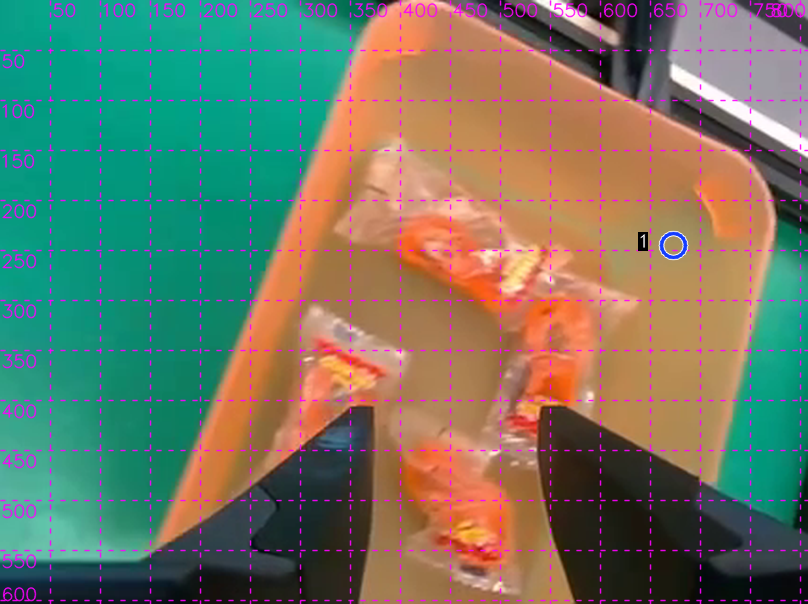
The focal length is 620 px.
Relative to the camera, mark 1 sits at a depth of 210 mm.
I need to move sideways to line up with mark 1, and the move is 78 mm right.
